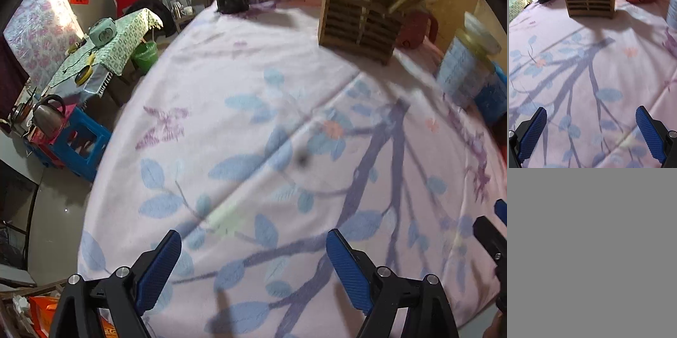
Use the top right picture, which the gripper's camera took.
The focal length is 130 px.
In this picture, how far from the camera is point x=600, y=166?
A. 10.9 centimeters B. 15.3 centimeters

B. 15.3 centimeters

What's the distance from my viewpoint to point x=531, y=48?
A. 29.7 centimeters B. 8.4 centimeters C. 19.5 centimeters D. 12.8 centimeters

A. 29.7 centimeters

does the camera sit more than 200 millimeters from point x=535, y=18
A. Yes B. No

A. Yes

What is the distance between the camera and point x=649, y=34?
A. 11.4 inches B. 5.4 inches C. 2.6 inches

A. 11.4 inches

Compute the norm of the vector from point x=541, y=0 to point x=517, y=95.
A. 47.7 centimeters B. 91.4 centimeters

A. 47.7 centimeters

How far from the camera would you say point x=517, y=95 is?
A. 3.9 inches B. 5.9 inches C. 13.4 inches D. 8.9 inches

D. 8.9 inches

